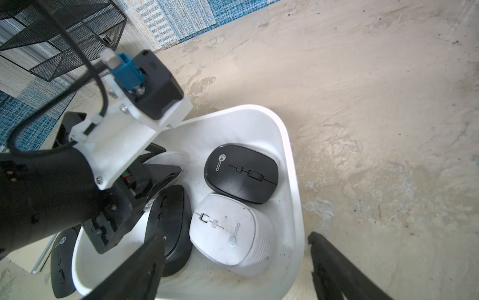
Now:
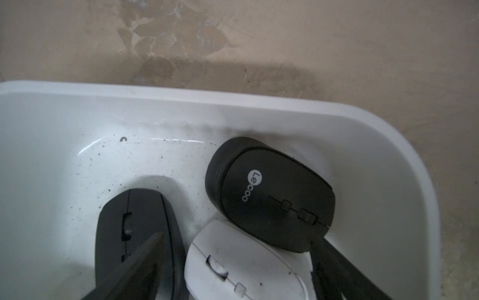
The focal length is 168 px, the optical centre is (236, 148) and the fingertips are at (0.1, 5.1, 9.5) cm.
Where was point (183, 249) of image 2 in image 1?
[191, 217]
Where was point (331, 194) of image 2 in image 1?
[273, 163]
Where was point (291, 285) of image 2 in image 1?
[244, 214]
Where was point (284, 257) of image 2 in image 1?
[244, 203]
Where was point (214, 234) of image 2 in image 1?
[205, 201]
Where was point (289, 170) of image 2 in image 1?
[241, 151]
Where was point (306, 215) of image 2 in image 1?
[254, 174]
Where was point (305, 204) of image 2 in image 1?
[252, 168]
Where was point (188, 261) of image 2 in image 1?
[192, 222]
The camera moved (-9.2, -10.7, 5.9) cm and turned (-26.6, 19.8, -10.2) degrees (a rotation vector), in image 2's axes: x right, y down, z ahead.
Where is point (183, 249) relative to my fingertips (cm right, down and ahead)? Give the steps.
In image 1: (191, 217)
Lens distortion: small
Corrected for the turn = (191, 217) rotated by (26.6, -19.8, 10.2) degrees = (119, 124)
Disparity in y = 124 - 249 = -125 px
Pixels from centre = 124 - 148 = -24 px
Depth = (focal length × move down - pixels from centre × move ahead) / disparity = (168 × (-10.7) - (-24) × 5.9) / (-125) = (-1797.6 - (-141.6)) / (-125) = -1656 / (-125) = 13.2 cm
Right of the camera ≈ -4.2 cm
Down from the camera ≈ 7.3 cm
Offset = (right, down, depth) - fingertips = (-4.2, 7.3, 13.2) - (0.1, 5.1, 9.5) = (-4.3, 2.2, 3.7) cm
Between the fingers? no
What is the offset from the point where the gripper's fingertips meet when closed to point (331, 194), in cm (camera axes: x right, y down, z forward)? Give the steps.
In image 1: (273, 163)
Lens distortion: small
Corrected for the turn = (273, 163) rotated by (26.6, -19.8, 10.2) degrees = (218, 83)
Disparity in x = 218 - 331 = -113 px
Pixels from centre = 218 - 236 = -18 px
Depth = (focal length × move right - pixels from centre × move ahead) / disparity = (168 × (-9.2) - (-18) × 5.9) / (-113) = (-1545.6 - (-106.2)) / (-113) = -1439.4 / (-113) = 12.7 cm
Right of the camera ≈ 7.1 cm
Down from the camera ≈ 3.2 cm
Offset = (right, down, depth) - fingertips = (7.1, 3.2, 12.7) - (0.1, 5.1, 9.5) = (7.0, -1.9, 3.2) cm
Between the fingers? no
